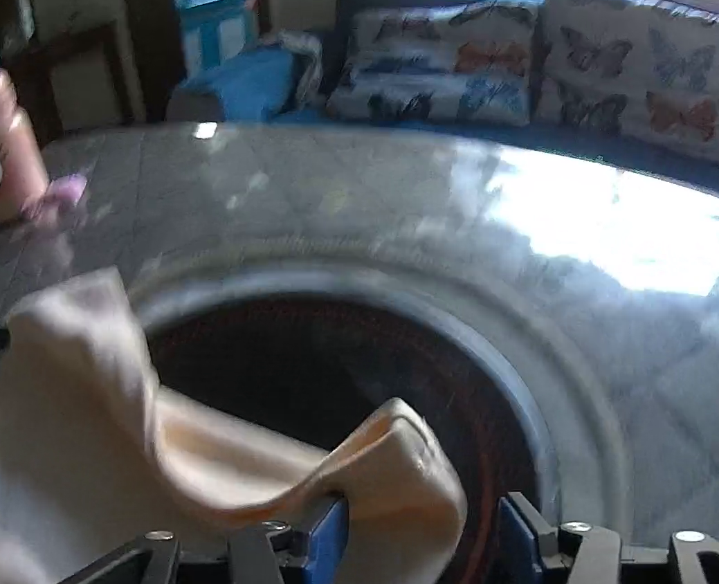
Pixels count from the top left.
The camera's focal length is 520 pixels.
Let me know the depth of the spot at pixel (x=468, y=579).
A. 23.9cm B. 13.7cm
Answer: B
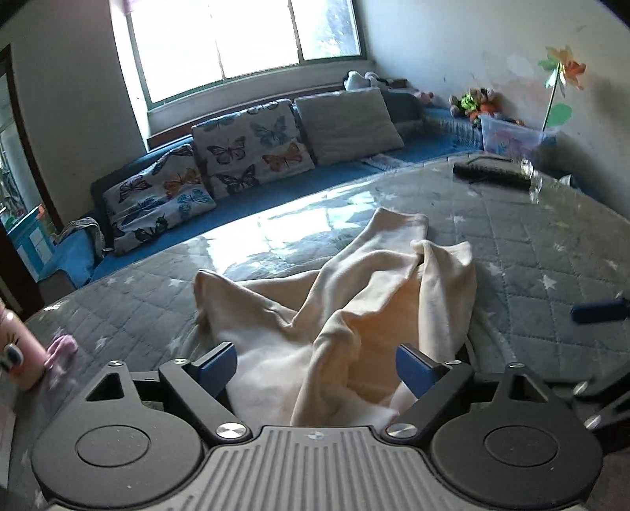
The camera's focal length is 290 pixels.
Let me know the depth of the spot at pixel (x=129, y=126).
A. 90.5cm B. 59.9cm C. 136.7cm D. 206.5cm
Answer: C
